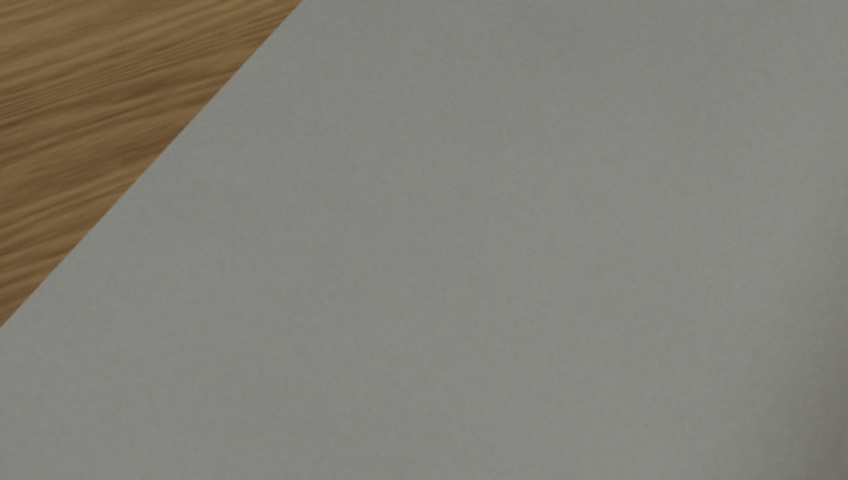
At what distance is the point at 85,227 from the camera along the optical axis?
2.572 ft

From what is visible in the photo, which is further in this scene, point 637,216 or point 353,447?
point 637,216

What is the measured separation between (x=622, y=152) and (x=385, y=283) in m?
0.03

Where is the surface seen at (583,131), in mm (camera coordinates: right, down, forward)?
(17, -11, 183)

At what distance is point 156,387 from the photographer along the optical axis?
0.516 ft

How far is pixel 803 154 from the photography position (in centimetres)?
18.9

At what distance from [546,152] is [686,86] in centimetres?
2.0

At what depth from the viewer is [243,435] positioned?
0.16 metres

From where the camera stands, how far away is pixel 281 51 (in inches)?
7.06

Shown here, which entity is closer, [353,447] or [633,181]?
[353,447]

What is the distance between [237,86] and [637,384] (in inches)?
1.95

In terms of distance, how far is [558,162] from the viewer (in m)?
0.18

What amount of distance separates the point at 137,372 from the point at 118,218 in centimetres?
1.6

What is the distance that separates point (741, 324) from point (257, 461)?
2.04 inches

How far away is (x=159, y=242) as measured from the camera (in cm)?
16.5

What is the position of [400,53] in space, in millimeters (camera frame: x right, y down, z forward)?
(-2, -19, 183)

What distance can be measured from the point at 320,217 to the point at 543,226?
0.02m

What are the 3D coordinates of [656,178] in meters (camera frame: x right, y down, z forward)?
(0.024, -0.006, 0.183)

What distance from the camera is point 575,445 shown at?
0.540ft

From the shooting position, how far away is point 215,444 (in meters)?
0.16
